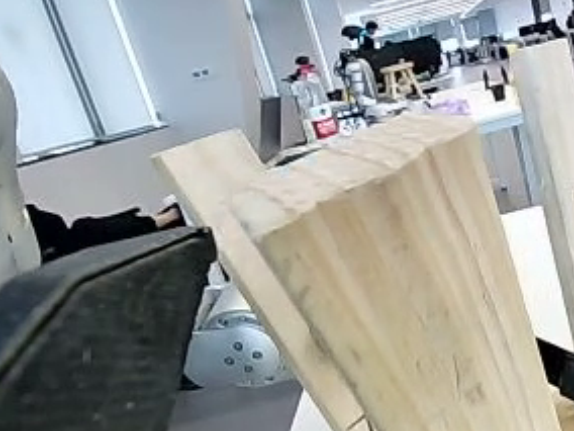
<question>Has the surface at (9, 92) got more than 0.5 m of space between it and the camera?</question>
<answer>no</answer>
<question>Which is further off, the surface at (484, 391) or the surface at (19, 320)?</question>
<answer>the surface at (484, 391)</answer>
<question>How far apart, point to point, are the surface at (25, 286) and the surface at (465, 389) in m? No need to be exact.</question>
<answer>~0.11 m</answer>
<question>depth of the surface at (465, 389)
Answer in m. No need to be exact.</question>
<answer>~0.15 m</answer>
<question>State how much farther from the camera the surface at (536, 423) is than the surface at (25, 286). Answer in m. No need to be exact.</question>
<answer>~0.09 m</answer>
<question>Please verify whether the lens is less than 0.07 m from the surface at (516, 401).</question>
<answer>no</answer>
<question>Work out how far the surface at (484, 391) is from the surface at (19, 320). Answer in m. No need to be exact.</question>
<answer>~0.12 m</answer>
